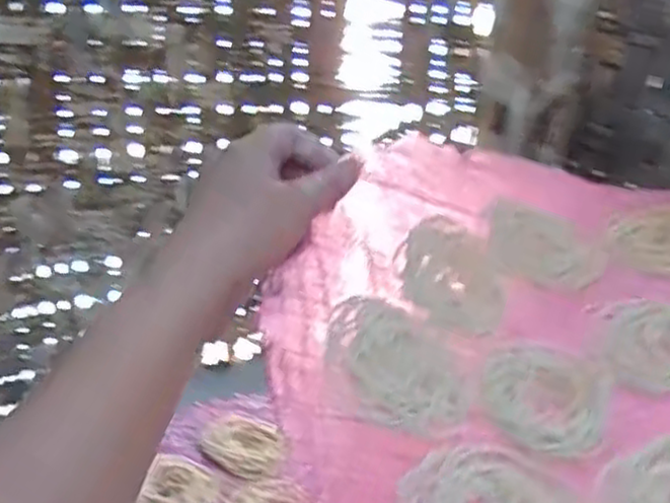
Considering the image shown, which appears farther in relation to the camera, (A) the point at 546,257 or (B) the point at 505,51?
(B) the point at 505,51

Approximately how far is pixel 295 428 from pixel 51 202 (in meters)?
0.544

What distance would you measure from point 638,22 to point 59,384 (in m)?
0.786

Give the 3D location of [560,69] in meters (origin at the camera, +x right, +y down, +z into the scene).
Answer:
(0.269, -0.218, 0.921)

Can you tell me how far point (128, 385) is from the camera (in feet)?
1.013

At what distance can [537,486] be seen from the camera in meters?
0.333

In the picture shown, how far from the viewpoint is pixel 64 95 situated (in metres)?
0.749

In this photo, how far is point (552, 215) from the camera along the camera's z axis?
48.5 cm

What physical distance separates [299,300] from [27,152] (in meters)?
0.495

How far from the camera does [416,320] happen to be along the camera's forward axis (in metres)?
0.390

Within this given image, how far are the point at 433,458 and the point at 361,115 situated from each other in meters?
0.644

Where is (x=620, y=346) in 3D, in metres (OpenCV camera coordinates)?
(0.149, 0.049, 0.401)

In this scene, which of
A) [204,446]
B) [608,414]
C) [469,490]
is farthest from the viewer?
[204,446]

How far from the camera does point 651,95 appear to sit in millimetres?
878

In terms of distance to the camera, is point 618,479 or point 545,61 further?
point 545,61

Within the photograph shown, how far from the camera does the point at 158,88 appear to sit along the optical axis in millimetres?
796

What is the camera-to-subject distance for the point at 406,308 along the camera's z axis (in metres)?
0.394

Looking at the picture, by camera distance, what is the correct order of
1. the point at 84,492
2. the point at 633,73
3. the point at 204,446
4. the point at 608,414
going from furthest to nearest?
the point at 633,73 → the point at 204,446 → the point at 608,414 → the point at 84,492

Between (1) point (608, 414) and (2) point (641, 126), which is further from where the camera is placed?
(2) point (641, 126)

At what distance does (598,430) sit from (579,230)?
0.160 metres

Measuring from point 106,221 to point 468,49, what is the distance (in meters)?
0.499

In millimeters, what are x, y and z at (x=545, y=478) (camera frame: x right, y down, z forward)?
(92, 99, 336)

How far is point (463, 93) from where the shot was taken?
0.986m
